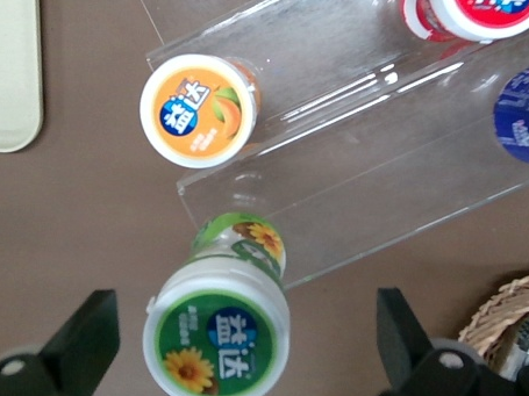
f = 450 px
The green gum at (219,339) lies to the gripper's left.
In the wrist camera image, the vertical offset of the green gum at (219,339) from the gripper's pointing line is 21 mm down.
